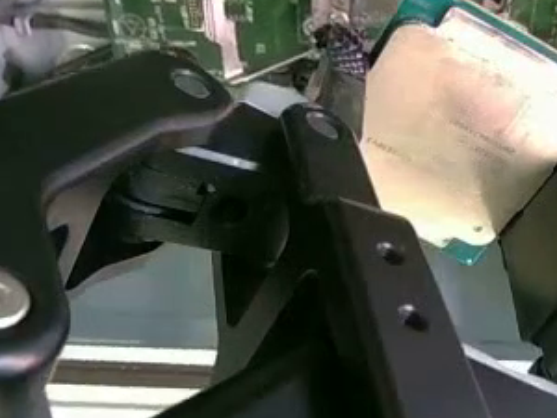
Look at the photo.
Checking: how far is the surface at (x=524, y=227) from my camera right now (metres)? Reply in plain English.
The surface at (x=524, y=227) is at a depth of 0.147 meters.

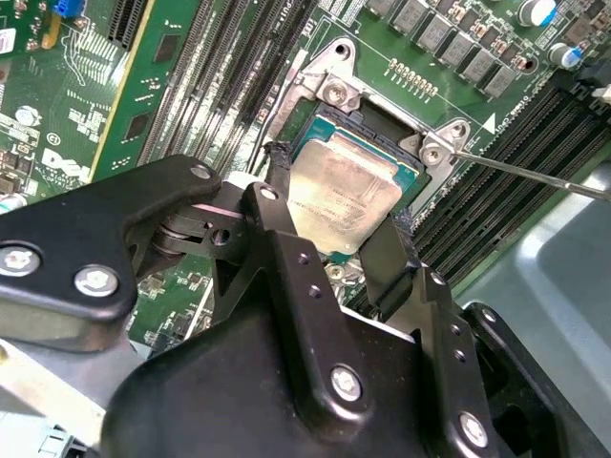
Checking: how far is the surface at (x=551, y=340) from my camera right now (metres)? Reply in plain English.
The surface at (x=551, y=340) is at a depth of 0.147 meters.

